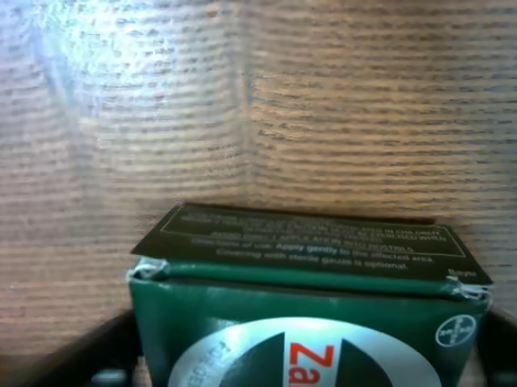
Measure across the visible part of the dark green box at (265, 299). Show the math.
Physical size ≈ 6.0 cm
Edge pixels: (131, 299), (491, 299)
Size in pixels = 491 - 131 = 360 px
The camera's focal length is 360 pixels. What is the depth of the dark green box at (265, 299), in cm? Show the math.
Depth = focal length * physical size / size in pixels = 360 * 6.0 / 360 = 6.0 cm
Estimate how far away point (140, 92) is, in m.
0.07
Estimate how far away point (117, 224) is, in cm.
8.6
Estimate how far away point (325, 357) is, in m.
0.06
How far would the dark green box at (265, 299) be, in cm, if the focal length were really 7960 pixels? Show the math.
Depth = focal length * physical size / size in pixels = 7960 * 6.0 / 360 = 132.7 cm
